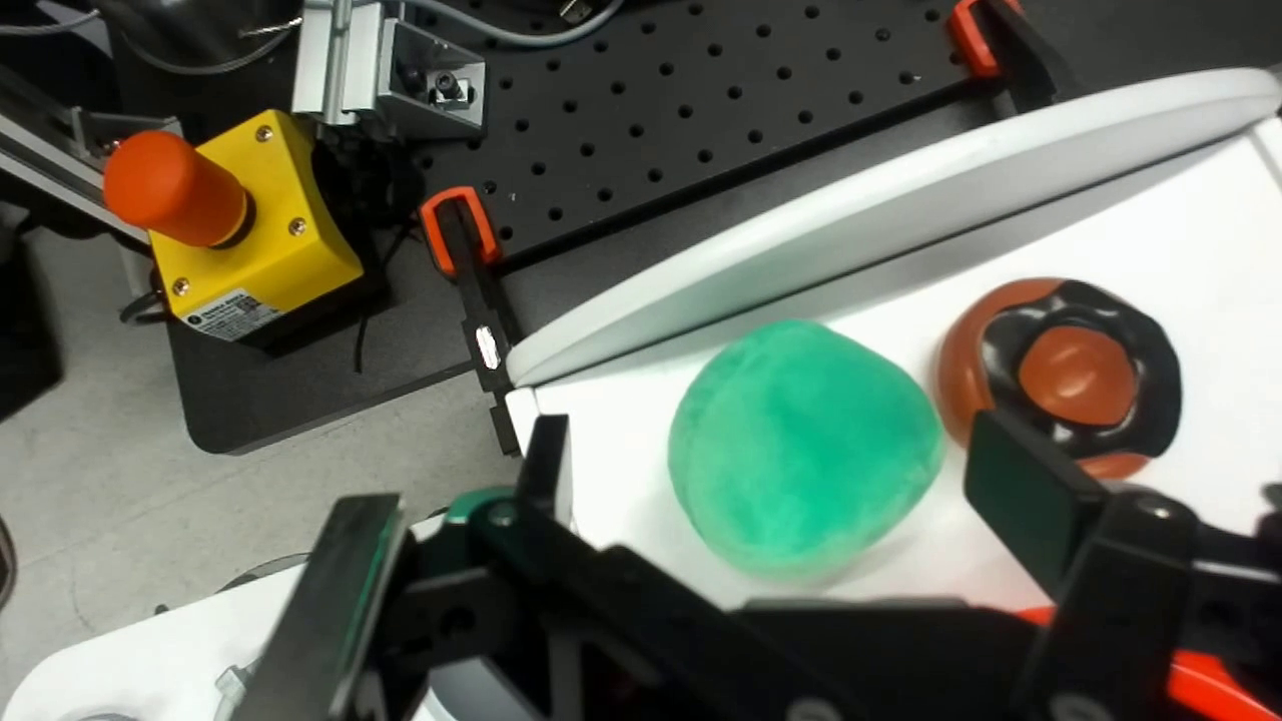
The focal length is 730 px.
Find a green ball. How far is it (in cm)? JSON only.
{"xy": [801, 452], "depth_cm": 16.4}
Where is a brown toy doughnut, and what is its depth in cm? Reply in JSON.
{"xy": [1077, 372], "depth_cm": 19.5}
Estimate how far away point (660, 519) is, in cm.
22.2
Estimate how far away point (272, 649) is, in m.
0.086
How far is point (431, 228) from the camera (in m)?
0.345
